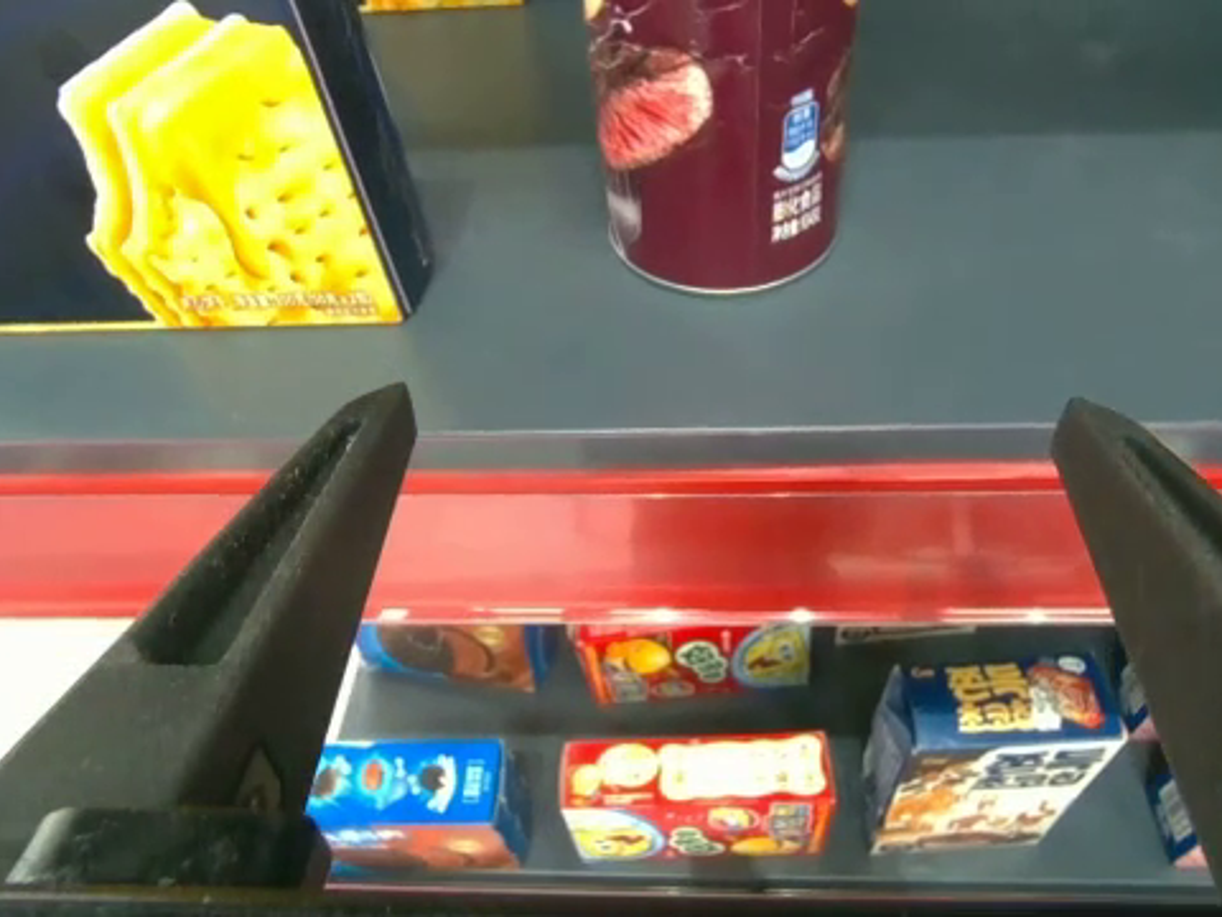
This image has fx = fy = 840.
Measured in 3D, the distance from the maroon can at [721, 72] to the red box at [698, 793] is 38 cm.
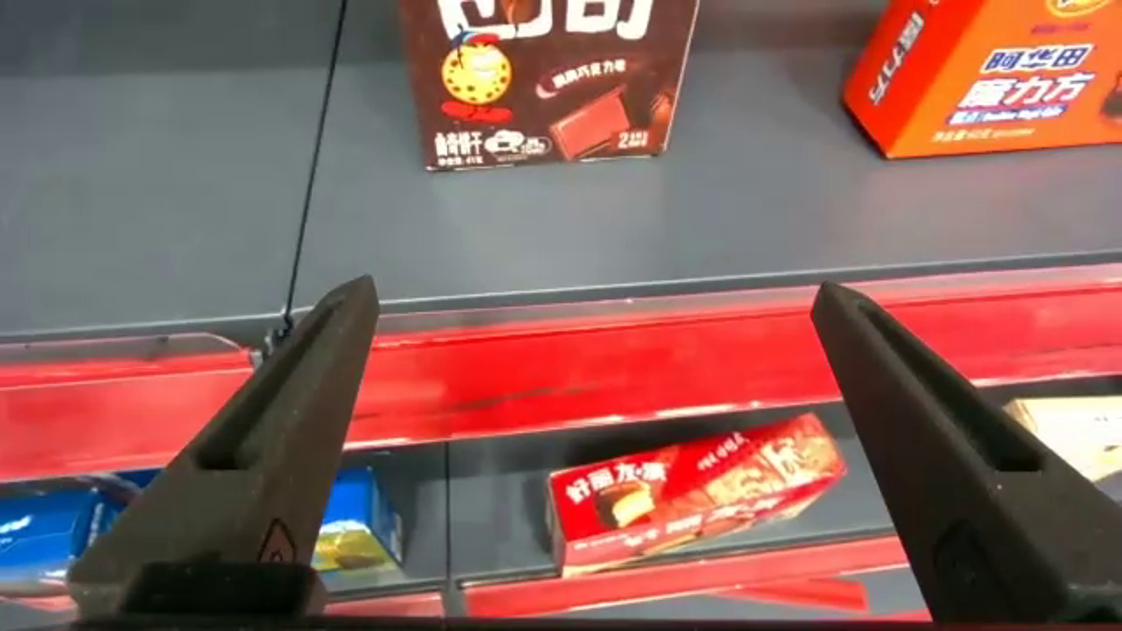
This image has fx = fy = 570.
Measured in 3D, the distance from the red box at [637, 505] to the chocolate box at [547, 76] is 36 cm.
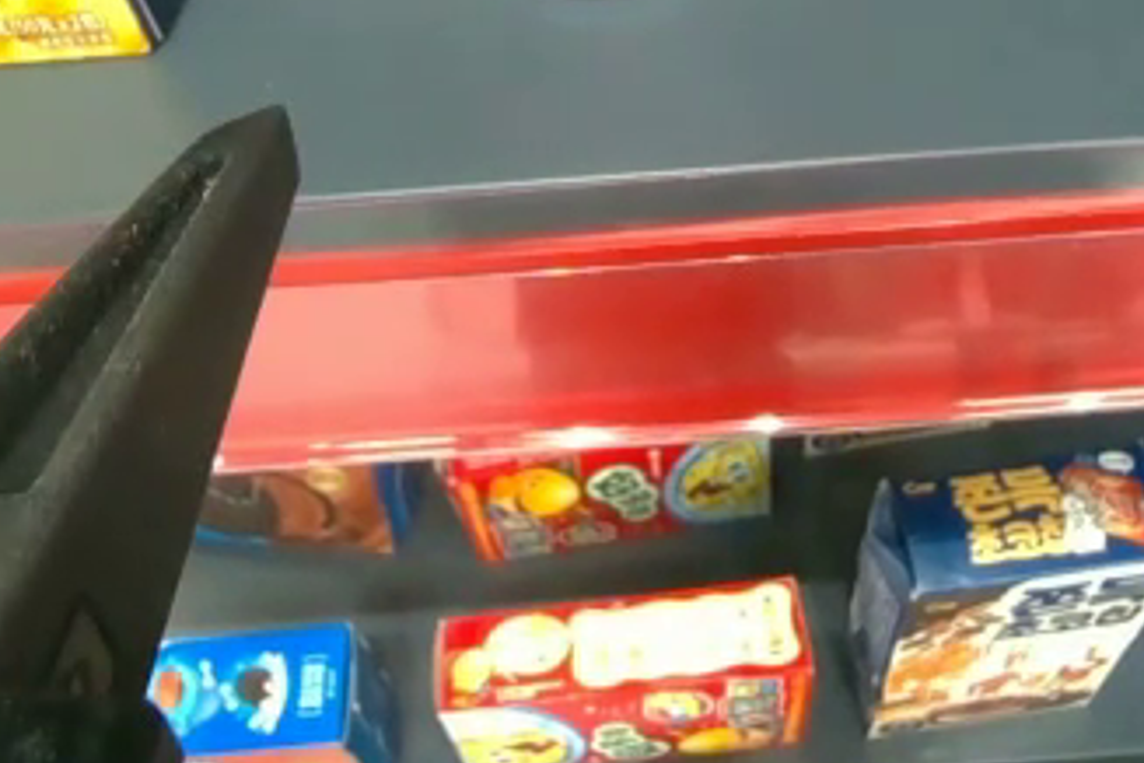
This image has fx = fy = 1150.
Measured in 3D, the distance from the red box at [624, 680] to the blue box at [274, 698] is 14 cm.
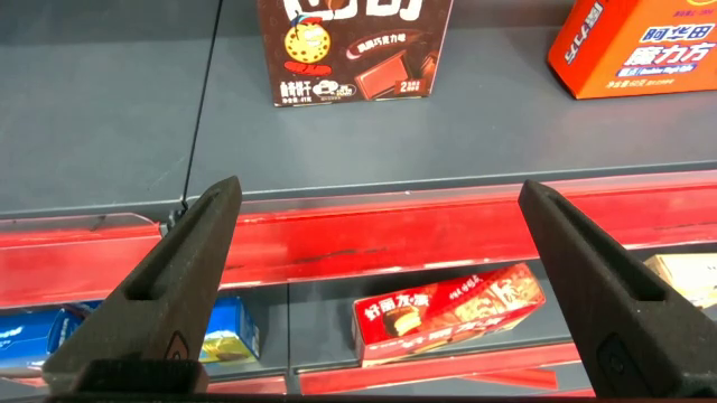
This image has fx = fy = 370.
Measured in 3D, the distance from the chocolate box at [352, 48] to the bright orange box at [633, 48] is 15 cm.
